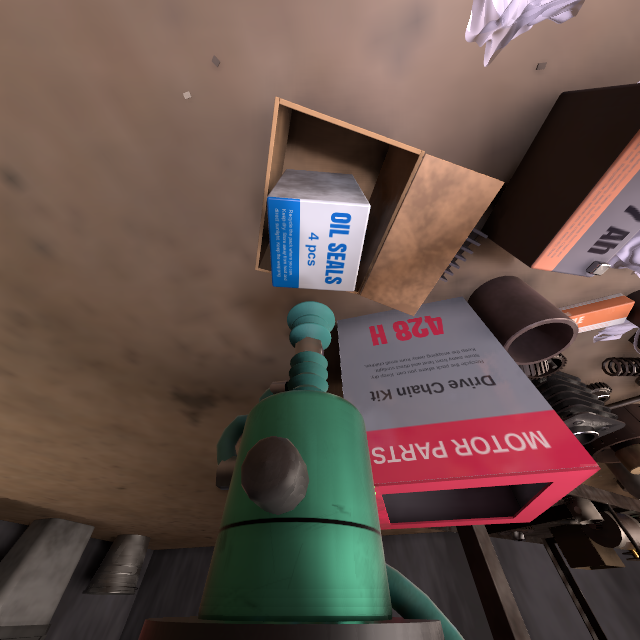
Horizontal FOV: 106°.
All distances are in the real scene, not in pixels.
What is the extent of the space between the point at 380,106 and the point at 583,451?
358 millimetres

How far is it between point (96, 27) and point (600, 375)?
0.91m

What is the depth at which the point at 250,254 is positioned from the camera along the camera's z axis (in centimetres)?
33.2

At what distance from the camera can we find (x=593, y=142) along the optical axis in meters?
0.20

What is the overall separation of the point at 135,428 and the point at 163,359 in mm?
344

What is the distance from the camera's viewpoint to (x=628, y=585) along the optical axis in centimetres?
118.3

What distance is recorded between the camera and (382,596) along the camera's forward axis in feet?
0.15

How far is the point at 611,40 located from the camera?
0.678ft

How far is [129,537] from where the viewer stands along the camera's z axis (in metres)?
1.58

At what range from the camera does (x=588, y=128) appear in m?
0.20

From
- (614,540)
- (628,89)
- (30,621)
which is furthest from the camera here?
(30,621)

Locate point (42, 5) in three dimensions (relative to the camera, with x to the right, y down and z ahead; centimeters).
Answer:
(-22.5, -25.5, 19.5)

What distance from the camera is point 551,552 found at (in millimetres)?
952

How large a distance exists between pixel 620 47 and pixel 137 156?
46.6 cm

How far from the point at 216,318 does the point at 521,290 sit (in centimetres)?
45.4

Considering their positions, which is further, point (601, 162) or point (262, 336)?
point (262, 336)

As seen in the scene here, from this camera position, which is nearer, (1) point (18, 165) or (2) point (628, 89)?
(2) point (628, 89)

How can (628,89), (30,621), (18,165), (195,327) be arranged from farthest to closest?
(30,621) > (195,327) > (18,165) > (628,89)

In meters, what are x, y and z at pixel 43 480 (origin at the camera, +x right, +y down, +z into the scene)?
(-1.060, 0.616, 0.922)

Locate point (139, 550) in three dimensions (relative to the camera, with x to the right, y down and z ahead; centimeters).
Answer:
(-117.8, 150.4, 156.8)

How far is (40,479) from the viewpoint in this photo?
915mm

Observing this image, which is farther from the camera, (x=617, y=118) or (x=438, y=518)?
(x=438, y=518)

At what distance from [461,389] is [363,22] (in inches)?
13.89
